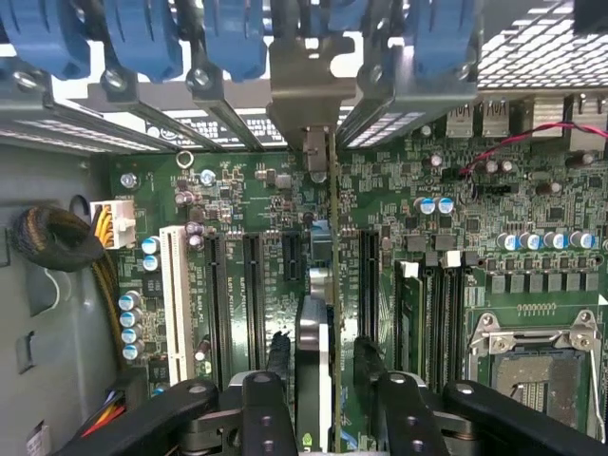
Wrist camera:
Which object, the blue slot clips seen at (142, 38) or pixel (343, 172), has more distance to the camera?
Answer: Pixel (343, 172)
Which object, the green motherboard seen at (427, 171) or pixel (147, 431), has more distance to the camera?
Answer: The green motherboard seen at (427, 171)
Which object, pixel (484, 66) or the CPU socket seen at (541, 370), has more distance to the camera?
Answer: The CPU socket seen at (541, 370)
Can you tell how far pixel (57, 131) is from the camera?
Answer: 12.1 cm
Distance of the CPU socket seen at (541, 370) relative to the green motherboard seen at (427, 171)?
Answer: 13.2 cm
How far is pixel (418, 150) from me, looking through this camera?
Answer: 19.7 cm
